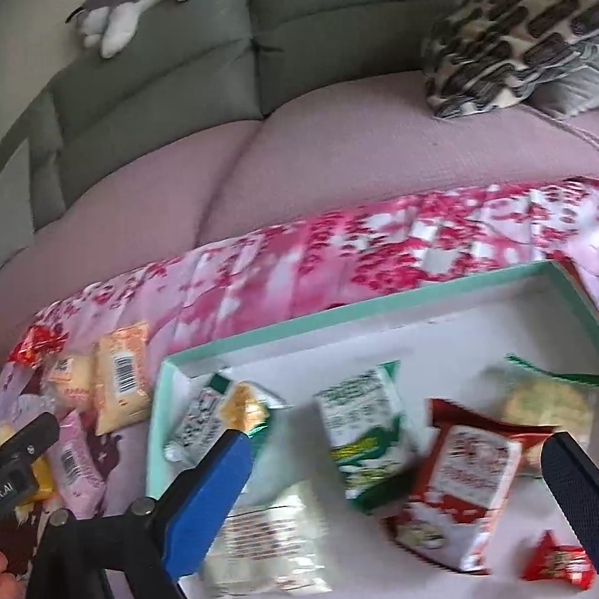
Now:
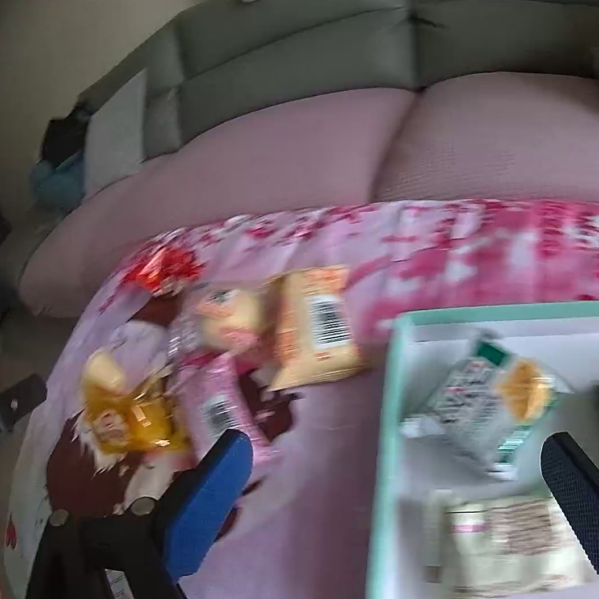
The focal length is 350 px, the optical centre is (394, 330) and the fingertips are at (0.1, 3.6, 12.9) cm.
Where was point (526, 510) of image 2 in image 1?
[248, 519]
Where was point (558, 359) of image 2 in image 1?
[286, 376]
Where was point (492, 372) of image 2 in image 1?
[218, 398]
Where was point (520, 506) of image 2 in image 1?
[244, 515]
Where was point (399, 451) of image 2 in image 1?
[165, 474]
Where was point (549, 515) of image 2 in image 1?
[269, 524]
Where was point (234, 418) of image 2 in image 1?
[75, 461]
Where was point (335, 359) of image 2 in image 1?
[130, 404]
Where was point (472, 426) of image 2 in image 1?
[200, 448]
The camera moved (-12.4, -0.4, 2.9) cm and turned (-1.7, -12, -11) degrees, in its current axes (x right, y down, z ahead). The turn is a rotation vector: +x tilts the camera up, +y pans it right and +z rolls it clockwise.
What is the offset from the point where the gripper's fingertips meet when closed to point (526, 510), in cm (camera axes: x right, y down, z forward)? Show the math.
Same point in image 1: (248, 519)
Lens distortion: too large to triangulate
Estimated depth ≈ 14.4 cm
Right of the camera ≈ 6.4 cm
Down from the camera ≈ 8.7 cm
Offset = (right, down, depth) - fingertips = (6.4, 8.7, 14.4) - (0.1, 3.6, 12.9) = (6.3, 5.1, 1.5) cm
Between the fingers? no
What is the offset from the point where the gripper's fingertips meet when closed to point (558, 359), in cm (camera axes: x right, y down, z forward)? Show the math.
Same point in image 1: (286, 376)
Lens distortion: too large to triangulate
Estimated depth ≈ 20.6 cm
Right of the camera ≈ 10.5 cm
Down from the camera ≈ 1.9 cm
Offset = (right, down, depth) - fingertips = (10.5, 1.9, 20.6) - (0.1, 3.6, 12.9) = (10.4, -1.7, 7.7) cm
Between the fingers? no
